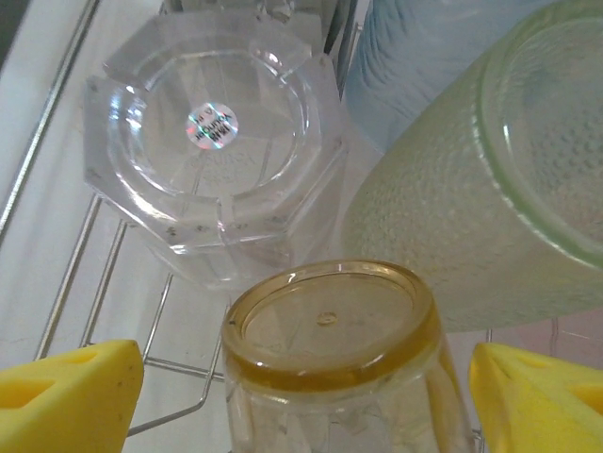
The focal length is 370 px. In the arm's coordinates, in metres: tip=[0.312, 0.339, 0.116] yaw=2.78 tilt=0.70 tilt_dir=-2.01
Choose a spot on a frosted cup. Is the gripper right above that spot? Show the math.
Frosted cup: pixel (482, 202)
Spot straight below the gripper: (305, 359)
Gap right in the picture ≈ 0.033 m
Gap up in the picture ≈ 0.033 m
Picture right, in the arm's axes = (cos(yaw), sin(yaw)) = (cos(2.78), sin(2.78)) = (-0.935, 0.354)
Picture up, in the arm's axes = (-sin(yaw), cos(yaw)) = (-0.354, -0.935)
Move = gap right * picture right + gap up * picture up = 0.033 * (-0.935, 0.354) + 0.033 * (-0.354, -0.935) = (-0.043, -0.019) m
Goal = tip + move = (0.312, 0.339) + (-0.043, -0.019) = (0.269, 0.320) m
Length of the move = sqrt((-0.043)^2 + (-0.019)^2) = 0.047 m
Lined up (within 0.02 m)? 0.047 >= 0.02, so no
